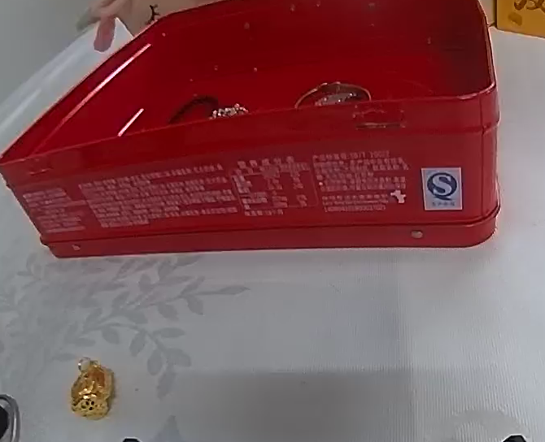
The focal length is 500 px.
Estimate how far from the lens the surface at (499, 6) is. Use cm. Digits only.
37.8
Compute the depth of the surface at (348, 422) in camera coordinates. Use cm. Digits only.
14.9
Compute the depth of the surface at (179, 88) in camera coordinates. Use cm. Digits only.
42.4
Measure the straight-line distance from the surface at (348, 422) to the surface at (499, 6). Use cm. Digits only.
38.4
Compute the norm of the vector from the surface at (174, 174) to the surface at (167, 131). Use cm. Digits only.
2.1
If you stretched a string from the surface at (179, 88) straight to the surface at (489, 374), how long would it be (cm)? Digits only.
35.7
what is distance of the surface at (167, 131) to the camera
Use cm. Digits only.
19.8
